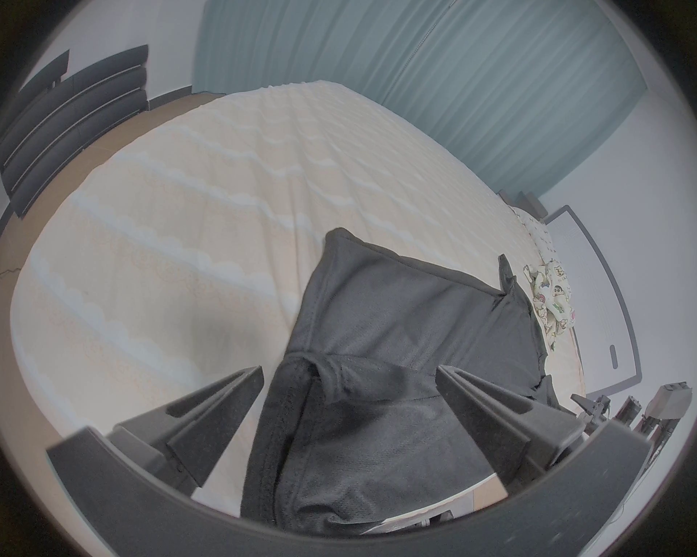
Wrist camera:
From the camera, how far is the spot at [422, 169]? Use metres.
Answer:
0.451 metres
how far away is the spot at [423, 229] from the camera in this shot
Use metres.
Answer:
0.283 metres
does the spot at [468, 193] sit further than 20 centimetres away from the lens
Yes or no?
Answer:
yes
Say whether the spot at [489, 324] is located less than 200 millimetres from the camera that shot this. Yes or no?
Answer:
no
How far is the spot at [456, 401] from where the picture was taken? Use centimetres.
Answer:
6.9 centimetres
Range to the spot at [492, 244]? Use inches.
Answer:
17.4 inches
